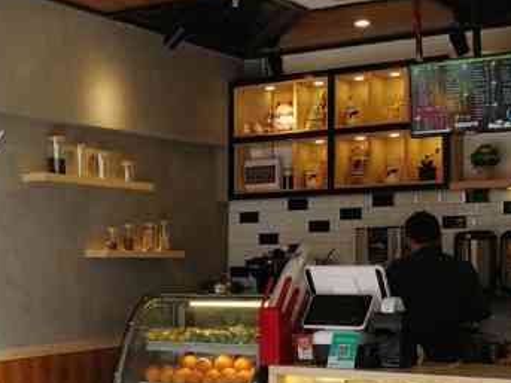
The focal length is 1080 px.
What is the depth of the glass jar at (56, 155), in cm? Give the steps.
Opposite edges: (56, 134), (56, 175)
Real span ≈ 21.4 cm
Apparent span = 175 − 134 = 41 px
Depth = focal length × real span ÷ apparent span = 1080 × 21.4 ÷ 41 = 563.7 cm
